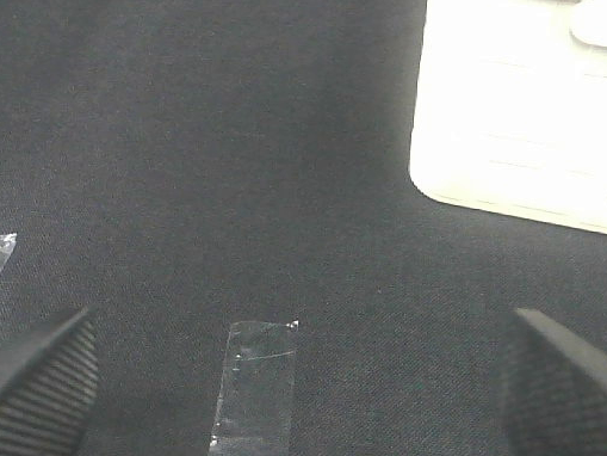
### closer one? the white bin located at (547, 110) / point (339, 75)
the white bin located at (547, 110)

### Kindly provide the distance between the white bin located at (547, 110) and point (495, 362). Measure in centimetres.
15.6 cm

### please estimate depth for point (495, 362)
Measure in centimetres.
37.7 cm

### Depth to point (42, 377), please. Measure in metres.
0.097 m

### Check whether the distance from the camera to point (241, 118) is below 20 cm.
nope

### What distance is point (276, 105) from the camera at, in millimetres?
519 mm

